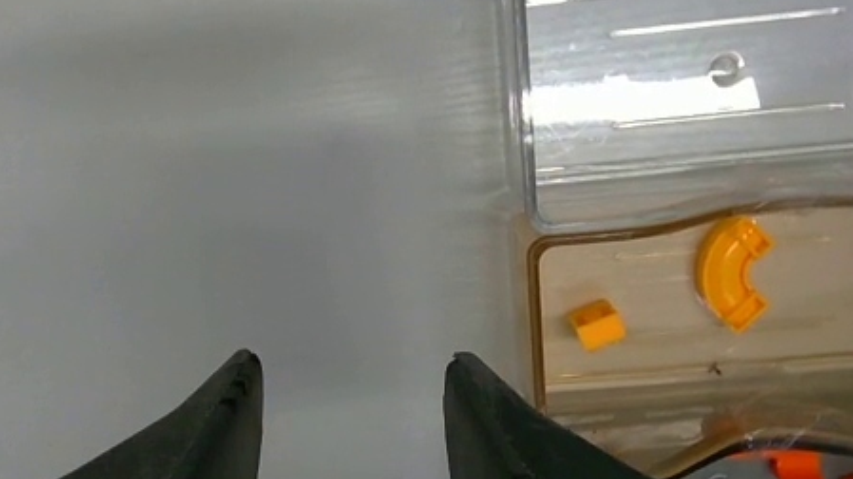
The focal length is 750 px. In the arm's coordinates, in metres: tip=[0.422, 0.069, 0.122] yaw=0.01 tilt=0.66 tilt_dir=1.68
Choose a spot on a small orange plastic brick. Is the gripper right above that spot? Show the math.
Small orange plastic brick: at (601, 325)
Spot straight below the gripper: (384, 250)
Error right in the picture ≈ 0.079 m
Error up in the picture ≈ -0.025 m
Picture right, in the arm's axes = (cos(yaw), sin(yaw)) = (cos(0.01), sin(0.01)) = (1.000, 0.010)
Picture up, in the arm's axes = (-sin(yaw), cos(yaw)) = (-0.010, 1.000)
Move = error right × picture right + error up × picture up = 0.079 × (1.000, 0.010) + (-0.025) × (-0.010, 1.000) = (0.079, -0.024) m
Target = tip + move = (0.422, 0.069) + (0.079, -0.024) = (0.501, 0.045) m
Distance to move = √(0.079² + (-0.024)²) = 0.083 m
Lined up (within 0.02 m)? 0.083 ≥ 0.02, so no
